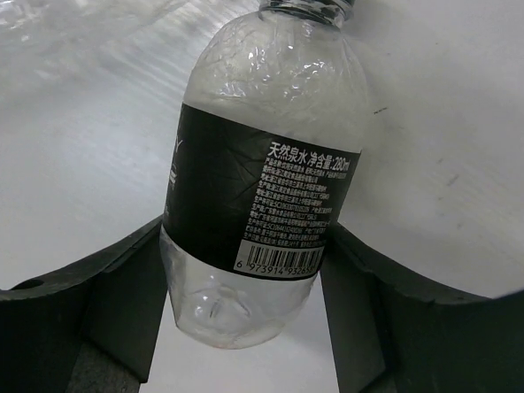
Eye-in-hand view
* **the bottle at (273, 113) distance (gripper tips) (cm):** 6
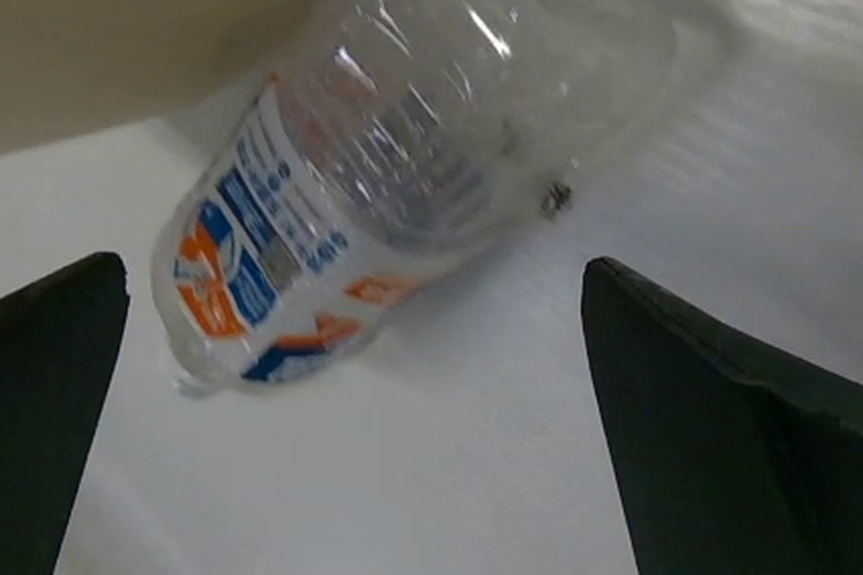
* **the bottle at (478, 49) distance (gripper tips) (cm):** 9
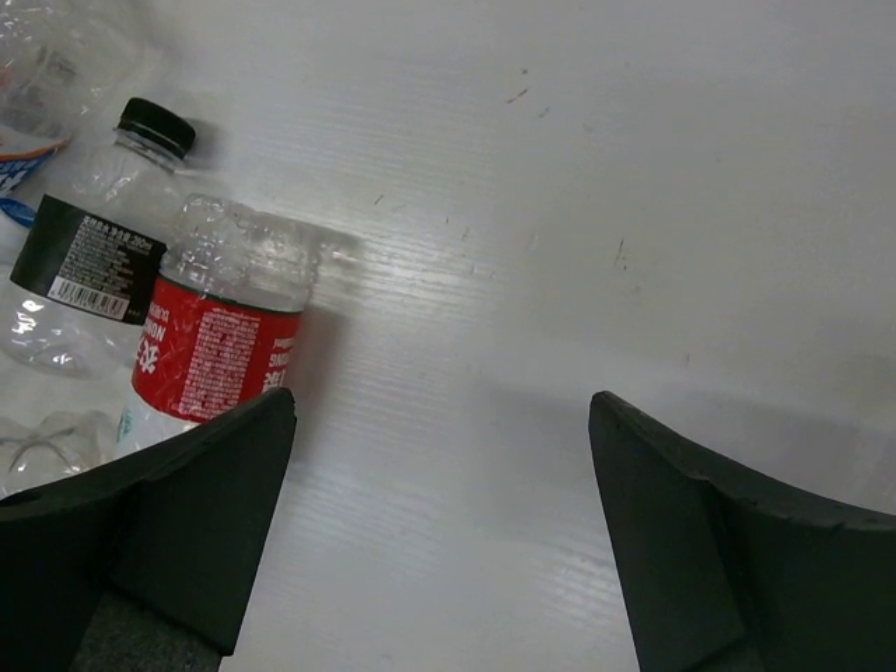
* **the bottle at (76, 301) distance (gripper tips) (cm):** 19
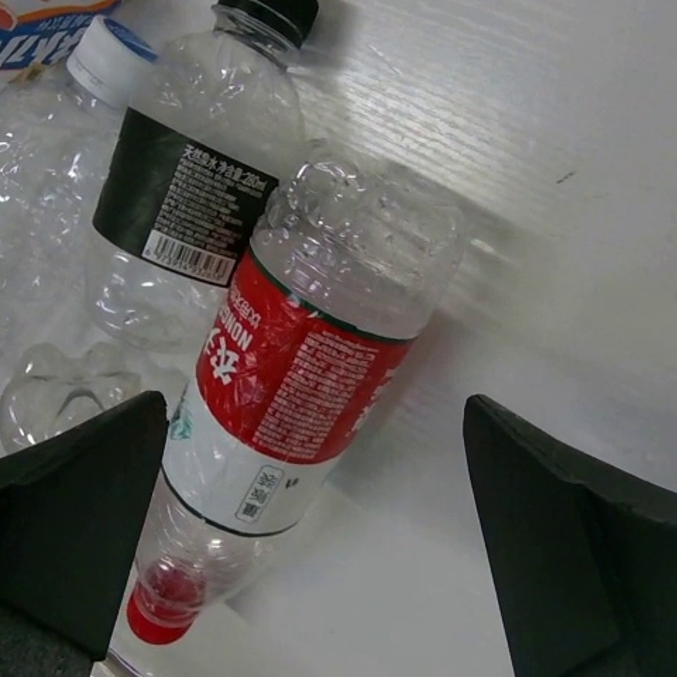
* **the bottle at (213, 133) distance (gripper tips) (cm):** 9
